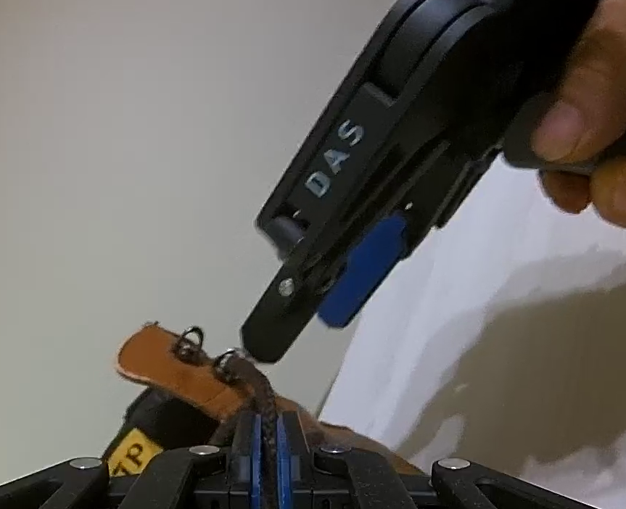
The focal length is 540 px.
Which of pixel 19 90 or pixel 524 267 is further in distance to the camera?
pixel 19 90

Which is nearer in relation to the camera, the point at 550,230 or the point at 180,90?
the point at 550,230

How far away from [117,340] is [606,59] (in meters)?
1.47

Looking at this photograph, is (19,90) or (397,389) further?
(19,90)

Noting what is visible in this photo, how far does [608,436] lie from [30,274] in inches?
57.18

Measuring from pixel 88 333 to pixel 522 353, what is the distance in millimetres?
1343

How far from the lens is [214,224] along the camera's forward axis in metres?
1.55

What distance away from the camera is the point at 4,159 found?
1.33m

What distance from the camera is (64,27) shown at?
1.39 meters

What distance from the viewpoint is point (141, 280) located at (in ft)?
4.80

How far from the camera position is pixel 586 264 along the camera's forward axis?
0.928 feet

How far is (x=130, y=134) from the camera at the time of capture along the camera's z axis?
1464 millimetres

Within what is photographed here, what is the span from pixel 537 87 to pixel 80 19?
158.9 centimetres

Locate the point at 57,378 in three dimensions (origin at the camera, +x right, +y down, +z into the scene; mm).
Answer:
(-704, 337, 1361)

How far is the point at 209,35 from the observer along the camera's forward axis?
1556 mm

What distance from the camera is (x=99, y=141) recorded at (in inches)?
56.31

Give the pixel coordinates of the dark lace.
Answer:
[256, 388]

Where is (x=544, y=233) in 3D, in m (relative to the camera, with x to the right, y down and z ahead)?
(0.150, -0.016, 0.330)
